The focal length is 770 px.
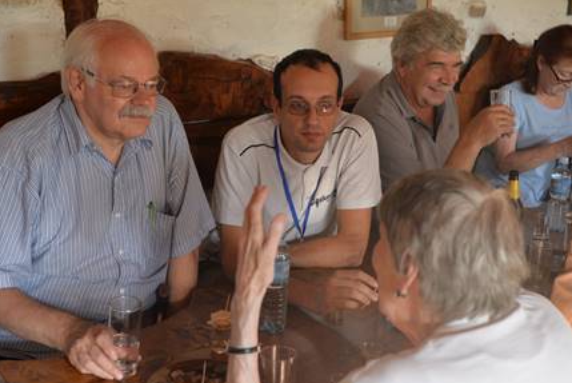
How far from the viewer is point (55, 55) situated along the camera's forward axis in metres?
2.57

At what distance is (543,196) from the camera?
3720 mm

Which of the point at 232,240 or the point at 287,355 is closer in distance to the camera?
the point at 287,355

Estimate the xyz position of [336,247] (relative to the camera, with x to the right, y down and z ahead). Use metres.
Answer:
(0.16, 0.18, 2.44)

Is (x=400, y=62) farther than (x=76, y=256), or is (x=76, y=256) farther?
(x=400, y=62)

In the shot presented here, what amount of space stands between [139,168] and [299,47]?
119 cm

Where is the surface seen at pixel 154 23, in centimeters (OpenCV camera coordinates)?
(-48, -61, 277)

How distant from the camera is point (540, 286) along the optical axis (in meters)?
2.28

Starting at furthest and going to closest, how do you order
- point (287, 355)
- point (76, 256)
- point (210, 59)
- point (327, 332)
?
point (210, 59) → point (76, 256) → point (327, 332) → point (287, 355)

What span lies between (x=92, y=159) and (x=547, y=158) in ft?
6.85

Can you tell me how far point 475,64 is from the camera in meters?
3.95

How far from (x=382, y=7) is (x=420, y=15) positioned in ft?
1.78

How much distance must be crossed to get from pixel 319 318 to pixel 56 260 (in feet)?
2.58

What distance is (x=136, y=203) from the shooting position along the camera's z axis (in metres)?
2.33

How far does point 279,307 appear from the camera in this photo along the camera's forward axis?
6.21 feet

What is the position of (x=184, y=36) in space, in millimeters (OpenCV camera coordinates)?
(-379, -580, 2877)

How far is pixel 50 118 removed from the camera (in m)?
2.21

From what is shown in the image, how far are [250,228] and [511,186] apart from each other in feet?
4.60

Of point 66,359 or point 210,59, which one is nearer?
point 66,359

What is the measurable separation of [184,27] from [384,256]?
1743 mm

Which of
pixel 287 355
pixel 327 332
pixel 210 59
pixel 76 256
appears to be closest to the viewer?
pixel 287 355

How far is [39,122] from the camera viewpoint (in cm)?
219

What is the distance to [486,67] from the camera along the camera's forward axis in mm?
3999
